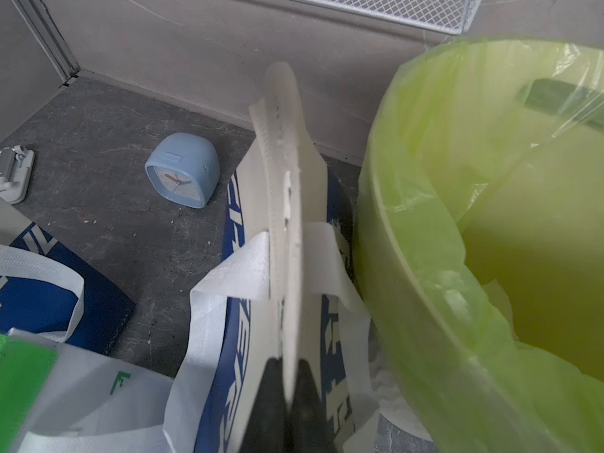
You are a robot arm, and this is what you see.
A grasp on the small blue clock requires a jaw opening of about 100 mm.
The distance between the camera and the small blue clock comes out to 442 mm.
